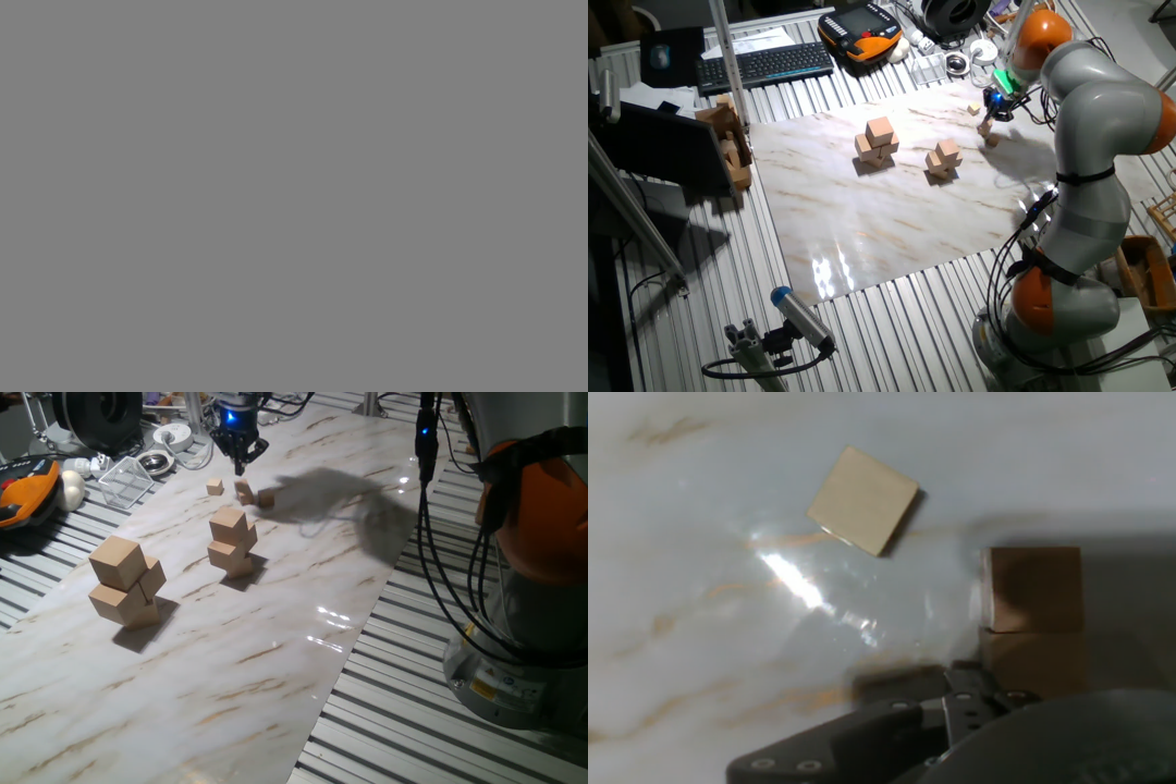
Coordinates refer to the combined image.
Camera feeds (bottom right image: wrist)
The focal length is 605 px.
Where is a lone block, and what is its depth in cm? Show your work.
Pixel: (863, 501)
Edge pixels: (840, 538), (884, 463)
Size in pixels = √((884 - 840)² + (538 - 463)²) = 87 px
True size ≈ 3.0 cm
Depth = focal length · true size / size in pixels = 605 · 3.0 / 87 = 20.9 cm
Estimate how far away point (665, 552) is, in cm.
24.2
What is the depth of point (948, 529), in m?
0.24
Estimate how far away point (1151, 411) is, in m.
0.24
